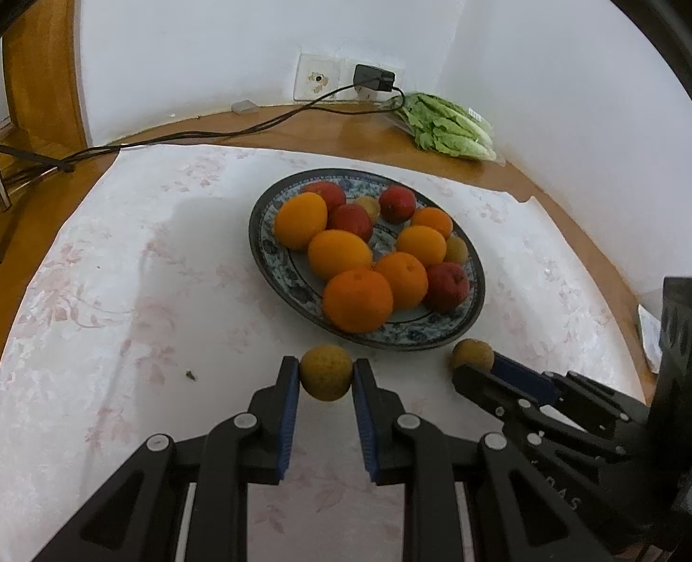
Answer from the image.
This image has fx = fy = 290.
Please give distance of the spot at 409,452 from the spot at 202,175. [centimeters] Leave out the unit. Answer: 26.1
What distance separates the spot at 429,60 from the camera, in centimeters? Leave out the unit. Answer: 50.8
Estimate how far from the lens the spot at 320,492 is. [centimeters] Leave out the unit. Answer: 10.6
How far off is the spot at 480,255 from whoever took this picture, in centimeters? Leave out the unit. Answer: 25.4
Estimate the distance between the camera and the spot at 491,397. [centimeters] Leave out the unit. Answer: 12.4
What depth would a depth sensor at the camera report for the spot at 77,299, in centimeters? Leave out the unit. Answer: 12.2
